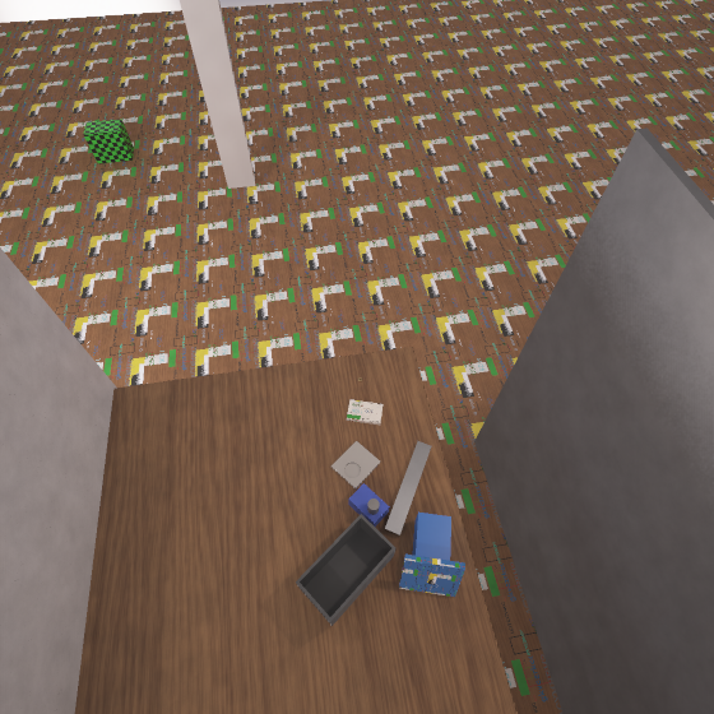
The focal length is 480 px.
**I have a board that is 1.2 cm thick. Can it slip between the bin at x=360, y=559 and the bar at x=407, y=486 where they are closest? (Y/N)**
Y

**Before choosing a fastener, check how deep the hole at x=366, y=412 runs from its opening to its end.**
Roughly 0.5 cm

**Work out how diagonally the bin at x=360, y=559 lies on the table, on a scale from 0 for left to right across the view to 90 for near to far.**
Roughly 46°

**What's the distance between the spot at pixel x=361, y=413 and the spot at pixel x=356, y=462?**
Roughly 12.6 cm

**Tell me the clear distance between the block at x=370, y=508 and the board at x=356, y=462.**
Roughly 1.2 cm

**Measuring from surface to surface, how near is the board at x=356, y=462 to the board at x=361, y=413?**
Roughly 5.2 cm

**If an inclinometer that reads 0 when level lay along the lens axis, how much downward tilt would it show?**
Roughly 57°

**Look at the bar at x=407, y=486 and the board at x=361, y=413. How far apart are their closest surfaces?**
Roughly 9.8 cm

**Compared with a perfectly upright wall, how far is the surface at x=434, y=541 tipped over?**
Roughly 90°

